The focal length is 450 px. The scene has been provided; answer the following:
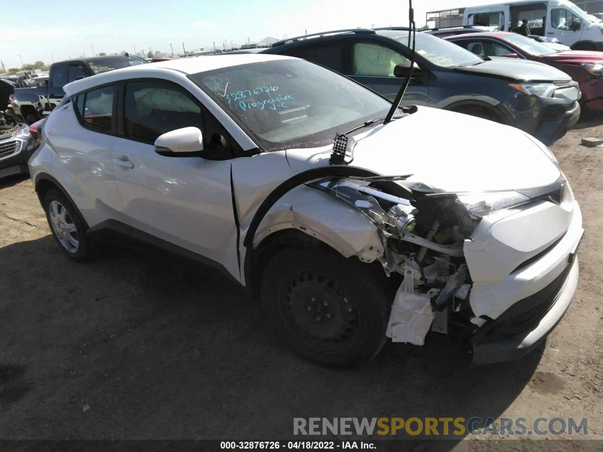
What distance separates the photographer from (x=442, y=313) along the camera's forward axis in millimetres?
2197

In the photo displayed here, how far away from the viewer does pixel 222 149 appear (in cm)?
279

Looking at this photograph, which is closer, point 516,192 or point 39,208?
point 516,192

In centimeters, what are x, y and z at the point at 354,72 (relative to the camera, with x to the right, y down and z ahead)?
(74, -214, 630)

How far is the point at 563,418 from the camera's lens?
2.27m

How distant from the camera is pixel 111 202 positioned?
3668 mm

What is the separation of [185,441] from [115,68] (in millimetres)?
10490

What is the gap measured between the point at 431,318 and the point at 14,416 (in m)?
2.45

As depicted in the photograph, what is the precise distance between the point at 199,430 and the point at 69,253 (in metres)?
2.83

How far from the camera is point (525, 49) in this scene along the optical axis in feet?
29.1

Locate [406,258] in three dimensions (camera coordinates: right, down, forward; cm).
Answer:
(52, 16, 221)

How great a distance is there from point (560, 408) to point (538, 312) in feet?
1.66

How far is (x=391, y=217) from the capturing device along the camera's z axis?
2.15 metres

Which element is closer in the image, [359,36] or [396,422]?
[396,422]

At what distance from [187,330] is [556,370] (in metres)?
2.38

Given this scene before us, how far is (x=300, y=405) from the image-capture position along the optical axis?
2.51 metres

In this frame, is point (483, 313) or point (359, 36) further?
point (359, 36)

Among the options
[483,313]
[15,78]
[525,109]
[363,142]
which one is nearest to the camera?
[483,313]

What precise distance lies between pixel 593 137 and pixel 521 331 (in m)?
6.31

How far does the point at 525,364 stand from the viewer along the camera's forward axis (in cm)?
263

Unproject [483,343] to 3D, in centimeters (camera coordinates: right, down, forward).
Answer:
(87, 57, 217)

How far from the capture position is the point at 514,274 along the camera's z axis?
2094mm

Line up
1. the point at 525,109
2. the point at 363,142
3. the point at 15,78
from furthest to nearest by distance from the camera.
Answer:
the point at 15,78 → the point at 525,109 → the point at 363,142
